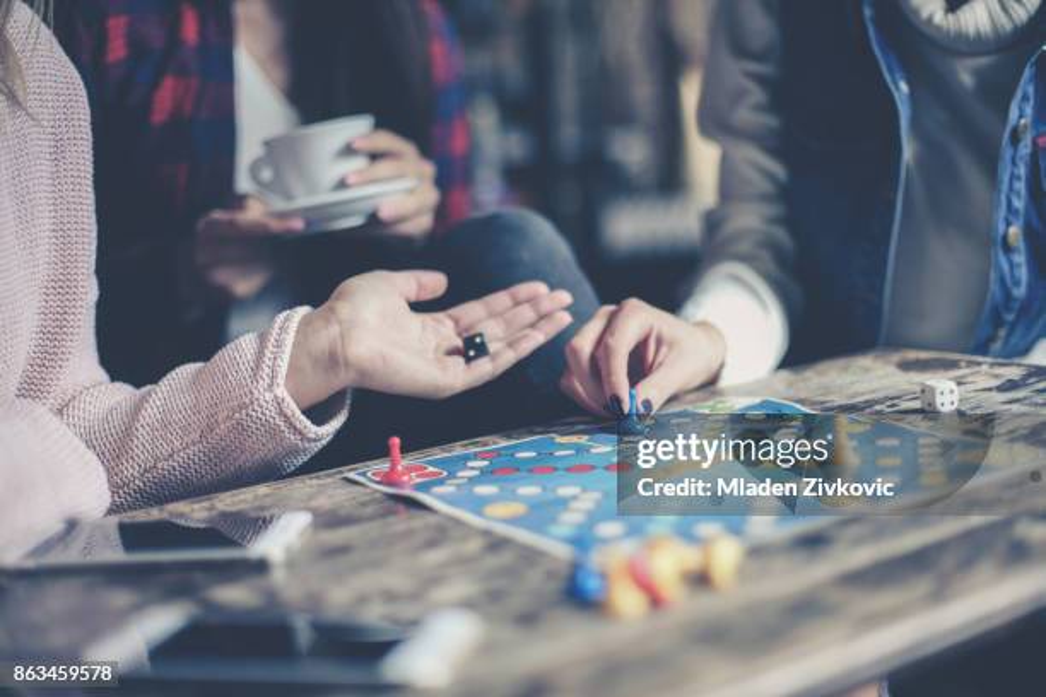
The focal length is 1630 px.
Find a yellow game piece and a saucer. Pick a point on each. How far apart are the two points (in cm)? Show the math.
Yellow game piece: at (624, 591), depth: about 82.5 cm
Saucer: at (342, 205), depth: about 138.0 cm
Difference across the image: about 31.9 cm
Depth difference = 138.0 - 82.5 = 55.5 cm
Distance = sqrt(difference across the image^2 + depth difference^2) = sqrt(31.9^2 + 55.5^2) = 64.0 cm
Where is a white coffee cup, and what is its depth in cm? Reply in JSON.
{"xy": [311, 158], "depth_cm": 148.1}
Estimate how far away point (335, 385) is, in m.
1.132
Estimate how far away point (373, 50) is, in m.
1.818
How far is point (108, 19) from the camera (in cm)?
161.2
